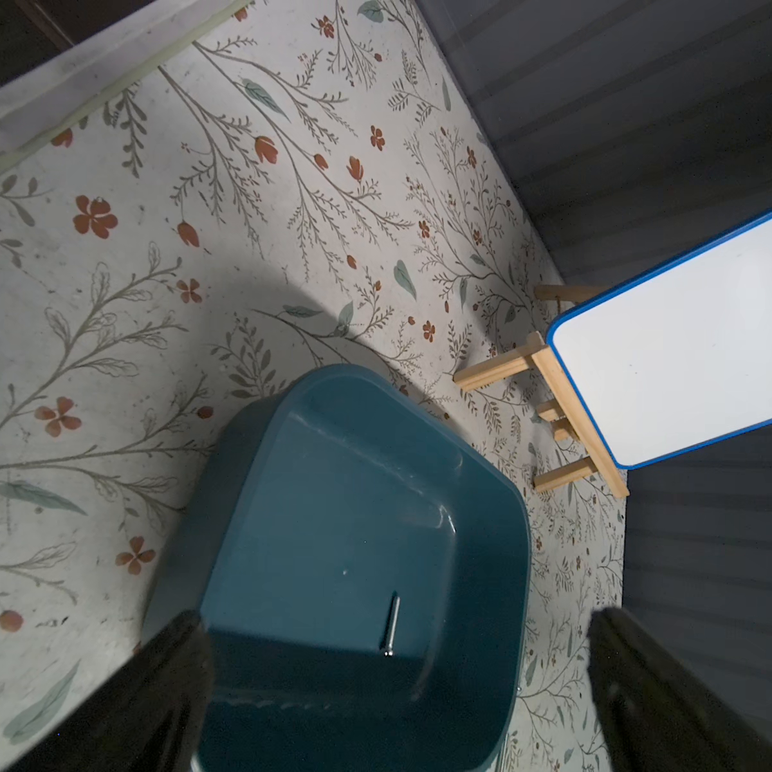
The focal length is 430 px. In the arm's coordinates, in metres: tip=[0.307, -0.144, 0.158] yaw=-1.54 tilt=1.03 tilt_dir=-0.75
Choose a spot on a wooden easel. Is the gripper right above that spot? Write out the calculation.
Wooden easel: pixel (578, 424)
Where the gripper would land: (144, 555)
Gap right in the image ≈ 0.302 m
Gap up in the image ≈ 0.068 m
Image right, in the arm's axes = (cos(yaw), sin(yaw)) = (cos(-1.54), sin(-1.54)) = (0.031, -1.000)
Image up, in the arm's axes = (-sin(yaw), cos(yaw)) = (1.000, 0.031)
Move = gap right × image right + gap up × image up = 0.302 × (0.031, -1.000) + 0.068 × (1.000, 0.031) = (0.077, -0.300) m
Target = tip + move = (0.307, -0.144) + (0.077, -0.300) = (0.384, -0.444) m
Length of the move = √(0.077² + (-0.300)²) = 0.310 m
Lined up (within 0.02 m)? 0.310 ≥ 0.02, so no
